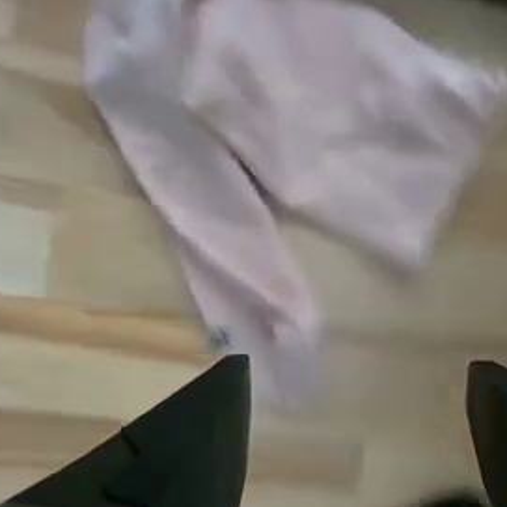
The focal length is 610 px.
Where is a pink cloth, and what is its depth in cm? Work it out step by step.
Location: (284, 123)
Endpoints: (86, 91), (426, 261)
Size in the image = sqrt((426 - 86)**2 + (261 - 91)**2) = 380 px
Real size ~ 14.3 cm
Distance from the camera = focal length * real size / size in the image = 610 * 14.3 / 380 = 23.0 cm
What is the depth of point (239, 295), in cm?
23.4
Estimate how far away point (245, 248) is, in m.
0.231
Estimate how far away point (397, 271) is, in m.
0.243
